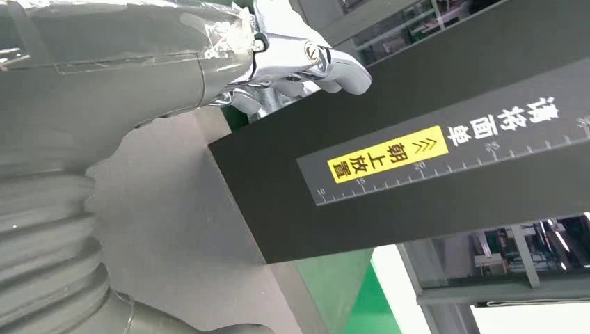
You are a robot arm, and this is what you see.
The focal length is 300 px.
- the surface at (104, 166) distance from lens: 20 cm
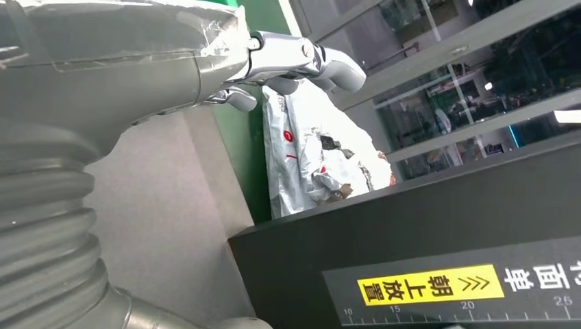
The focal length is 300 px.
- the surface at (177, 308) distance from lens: 21 cm
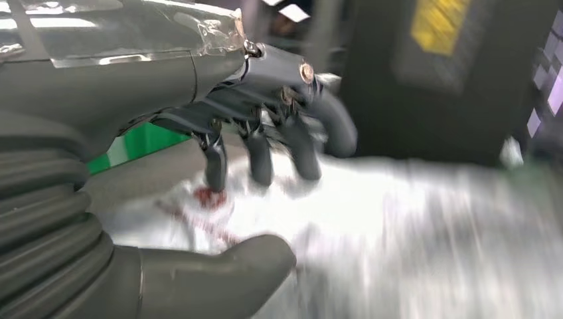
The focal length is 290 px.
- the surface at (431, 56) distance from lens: 21 cm
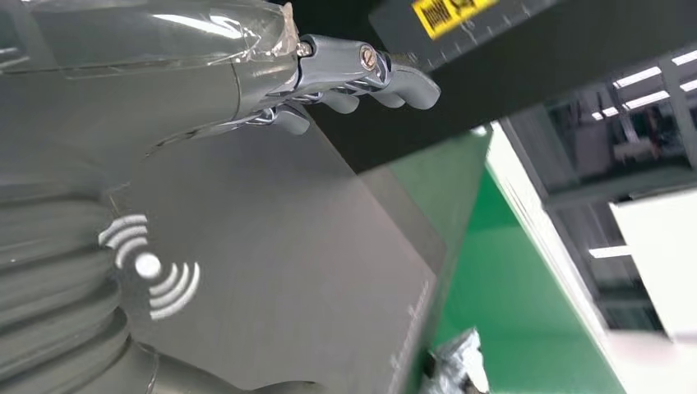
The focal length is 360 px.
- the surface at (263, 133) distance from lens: 24 cm
